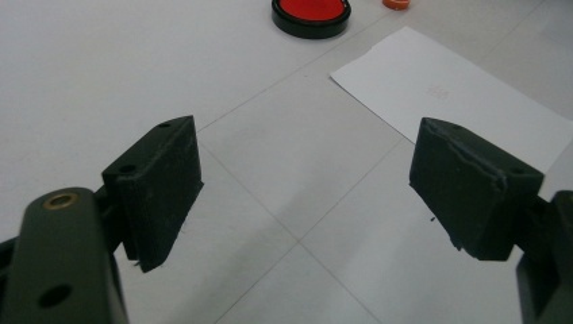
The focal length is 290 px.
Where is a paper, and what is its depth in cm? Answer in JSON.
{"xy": [411, 80], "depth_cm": 22.4}
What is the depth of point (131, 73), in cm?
20.8
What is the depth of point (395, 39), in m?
0.252
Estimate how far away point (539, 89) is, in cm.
22.9
